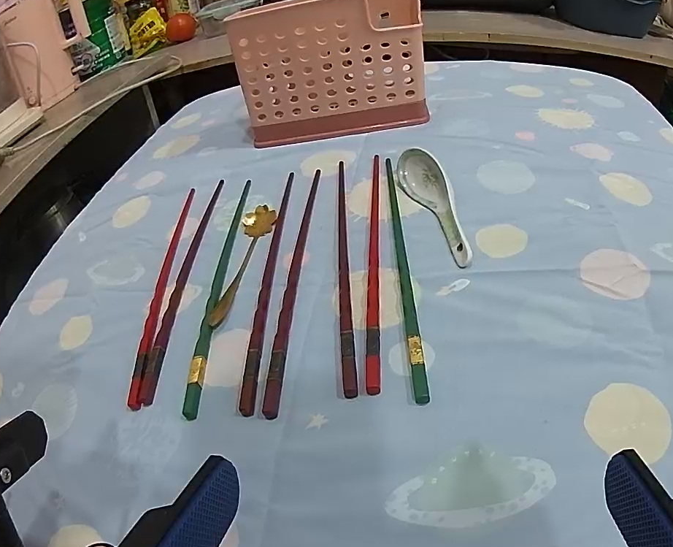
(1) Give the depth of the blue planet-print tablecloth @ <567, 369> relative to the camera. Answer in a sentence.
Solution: The blue planet-print tablecloth @ <567, 369> appears at a camera distance of 0.208 meters.
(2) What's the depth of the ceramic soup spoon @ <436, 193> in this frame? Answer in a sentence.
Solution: The camera sees the ceramic soup spoon @ <436, 193> at a depth of 0.339 meters.
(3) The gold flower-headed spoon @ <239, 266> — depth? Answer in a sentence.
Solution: Seen from the camera, the gold flower-headed spoon @ <239, 266> lies at a depth of 0.323 meters.
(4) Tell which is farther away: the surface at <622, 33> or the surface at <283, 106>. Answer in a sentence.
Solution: From the camera's viewpoint, the farther of the surface at <622, 33> and the surface at <283, 106> is the surface at <622, 33>.
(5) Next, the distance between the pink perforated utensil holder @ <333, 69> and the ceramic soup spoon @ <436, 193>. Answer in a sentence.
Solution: Measured in 3D, the distance from the pink perforated utensil holder @ <333, 69> to the ceramic soup spoon @ <436, 193> is 0.173 meters.
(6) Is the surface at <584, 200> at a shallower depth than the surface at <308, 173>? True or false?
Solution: True.
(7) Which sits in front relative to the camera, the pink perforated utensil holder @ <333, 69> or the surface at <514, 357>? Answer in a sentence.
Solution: Of the pink perforated utensil holder @ <333, 69> and the surface at <514, 357>, the camera is closer to the surface at <514, 357>.
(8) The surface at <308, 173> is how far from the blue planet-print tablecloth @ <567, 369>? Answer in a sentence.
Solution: Taking depth into account, the blue planet-print tablecloth @ <567, 369> and the surface at <308, 173> are 0.281 meters apart.
